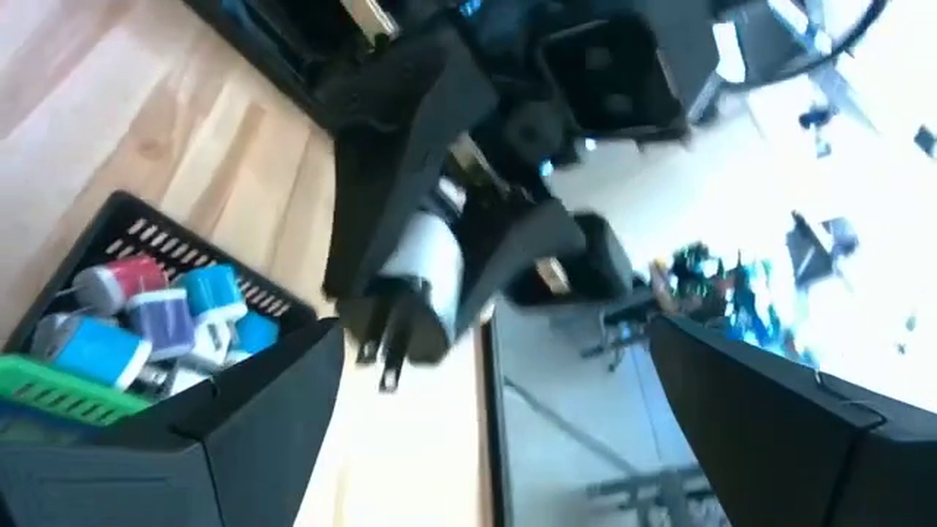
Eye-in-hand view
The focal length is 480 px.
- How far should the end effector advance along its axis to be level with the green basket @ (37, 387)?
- Approximately 80 millimetres.
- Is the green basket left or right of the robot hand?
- Left.
